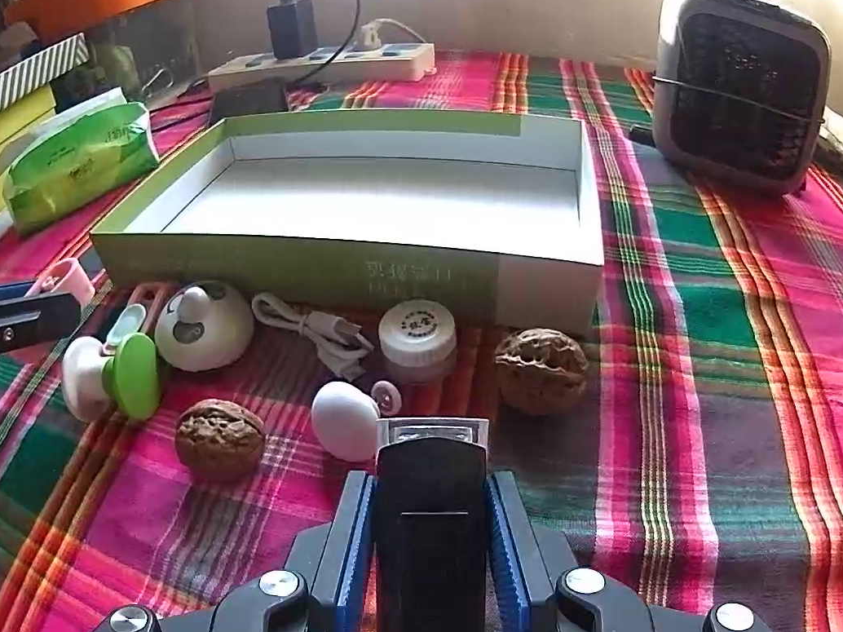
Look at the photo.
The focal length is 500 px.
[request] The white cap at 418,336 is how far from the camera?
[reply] 17.2 centimeters
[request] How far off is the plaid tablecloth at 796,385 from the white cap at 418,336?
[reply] 15.9 centimeters
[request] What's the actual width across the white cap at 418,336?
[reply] 2.6 centimeters
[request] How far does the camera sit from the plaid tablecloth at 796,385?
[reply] 16.8 centimeters
